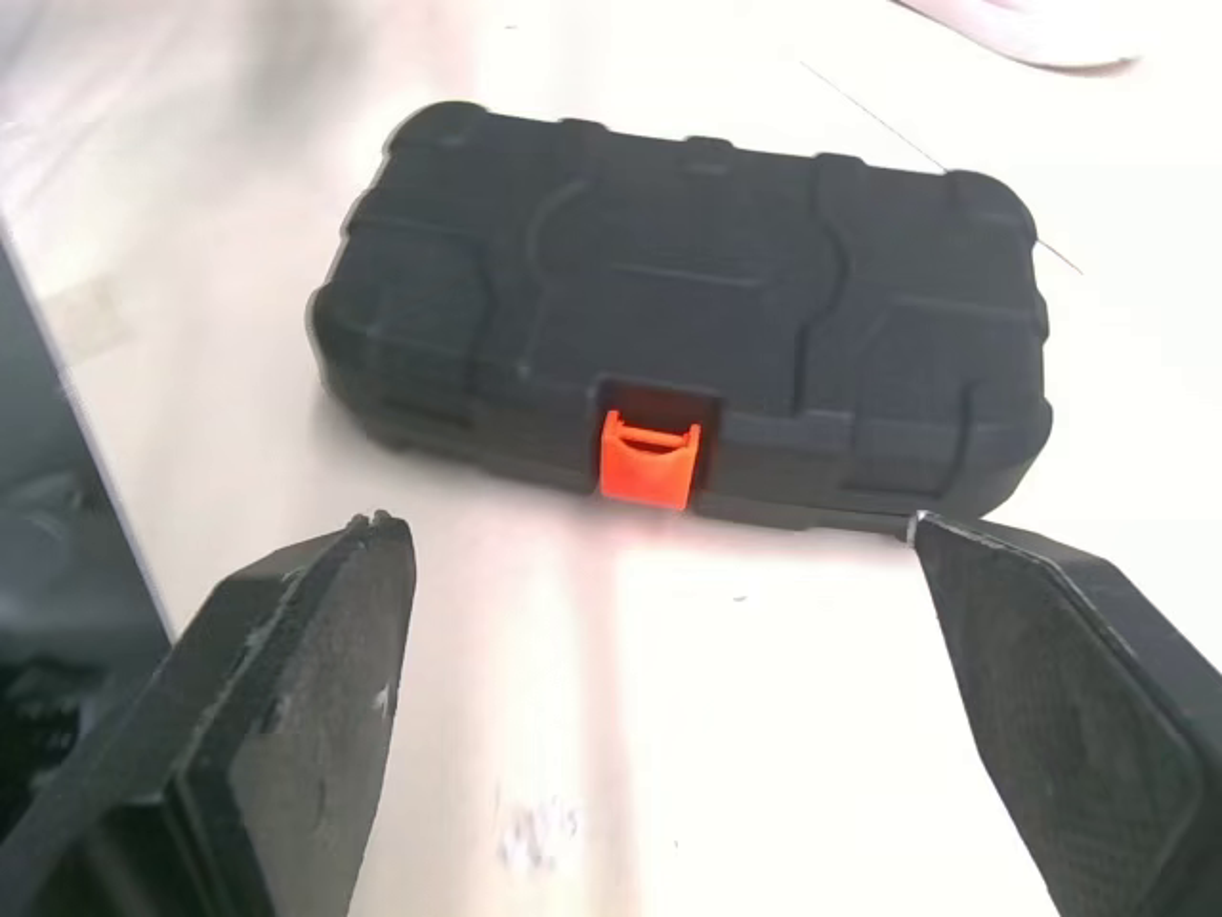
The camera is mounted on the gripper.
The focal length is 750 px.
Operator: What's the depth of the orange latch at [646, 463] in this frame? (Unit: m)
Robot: I'd say 0.224 m.
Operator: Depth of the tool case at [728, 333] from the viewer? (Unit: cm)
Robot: About 22.8 cm.
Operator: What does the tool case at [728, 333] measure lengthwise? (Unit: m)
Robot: It's 0.228 m long.
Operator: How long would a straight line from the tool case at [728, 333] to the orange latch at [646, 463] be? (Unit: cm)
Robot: About 4.7 cm.
